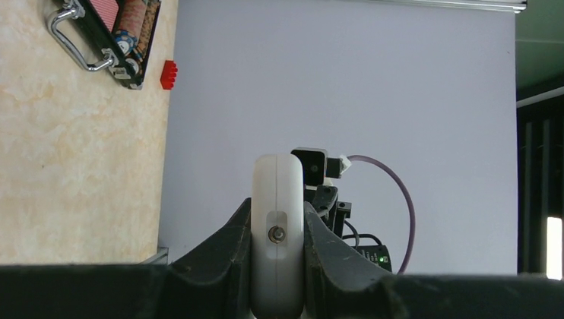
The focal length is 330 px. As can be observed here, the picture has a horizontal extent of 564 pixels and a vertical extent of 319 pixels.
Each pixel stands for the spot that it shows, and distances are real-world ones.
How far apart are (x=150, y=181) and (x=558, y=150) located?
2548 mm

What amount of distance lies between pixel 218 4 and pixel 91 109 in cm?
56.7

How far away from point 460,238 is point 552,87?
5.575ft

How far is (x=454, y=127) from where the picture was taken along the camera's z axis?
0.89 metres

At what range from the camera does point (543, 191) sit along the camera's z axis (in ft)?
7.18

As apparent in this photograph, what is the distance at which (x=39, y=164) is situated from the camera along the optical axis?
14.80 inches

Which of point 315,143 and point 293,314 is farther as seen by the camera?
point 315,143

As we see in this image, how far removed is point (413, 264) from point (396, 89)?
0.47 meters

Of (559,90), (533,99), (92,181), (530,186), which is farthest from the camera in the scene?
(530,186)

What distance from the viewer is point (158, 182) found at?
774 millimetres

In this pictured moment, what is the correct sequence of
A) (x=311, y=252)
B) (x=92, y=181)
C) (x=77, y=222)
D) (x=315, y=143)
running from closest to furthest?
(x=311, y=252), (x=77, y=222), (x=92, y=181), (x=315, y=143)

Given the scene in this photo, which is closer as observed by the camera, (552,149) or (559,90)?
(559,90)

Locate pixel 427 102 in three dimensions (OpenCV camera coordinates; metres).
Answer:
(0.395, -0.156, 0.898)

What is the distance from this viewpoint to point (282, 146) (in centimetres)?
87.3

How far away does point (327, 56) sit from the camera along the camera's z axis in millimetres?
902

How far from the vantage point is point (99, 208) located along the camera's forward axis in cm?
51.2

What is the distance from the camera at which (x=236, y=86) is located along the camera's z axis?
0.89 meters

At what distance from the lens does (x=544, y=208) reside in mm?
2182

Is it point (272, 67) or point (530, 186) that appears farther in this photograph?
point (530, 186)

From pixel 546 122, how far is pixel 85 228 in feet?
8.95

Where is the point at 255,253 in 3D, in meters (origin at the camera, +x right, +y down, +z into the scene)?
(-0.008, 0.029, 0.100)

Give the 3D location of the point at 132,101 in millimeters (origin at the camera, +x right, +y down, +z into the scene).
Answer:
(-281, -109, 612)

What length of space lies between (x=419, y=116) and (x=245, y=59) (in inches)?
19.52
